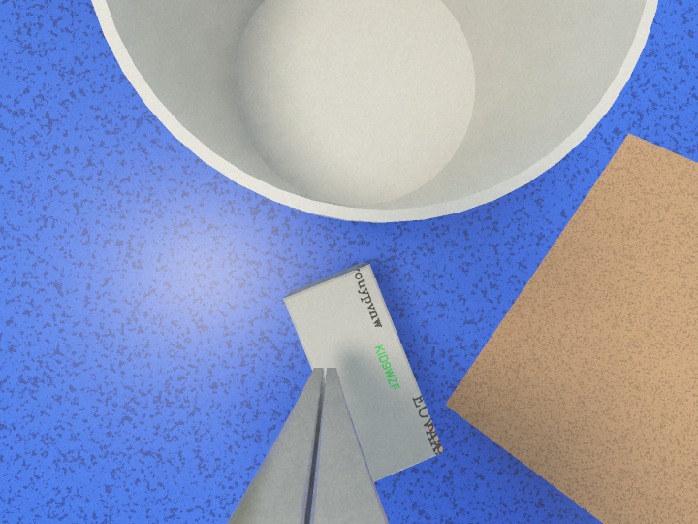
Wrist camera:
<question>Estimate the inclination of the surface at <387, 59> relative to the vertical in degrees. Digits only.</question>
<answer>90</answer>
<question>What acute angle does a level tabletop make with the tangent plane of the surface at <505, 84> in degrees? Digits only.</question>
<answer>81</answer>
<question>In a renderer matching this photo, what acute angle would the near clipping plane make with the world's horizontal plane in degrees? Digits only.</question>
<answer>3</answer>
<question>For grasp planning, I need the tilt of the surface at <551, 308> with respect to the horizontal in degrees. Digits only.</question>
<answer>22</answer>
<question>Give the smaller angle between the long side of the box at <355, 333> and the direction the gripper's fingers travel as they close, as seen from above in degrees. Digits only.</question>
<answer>69</answer>
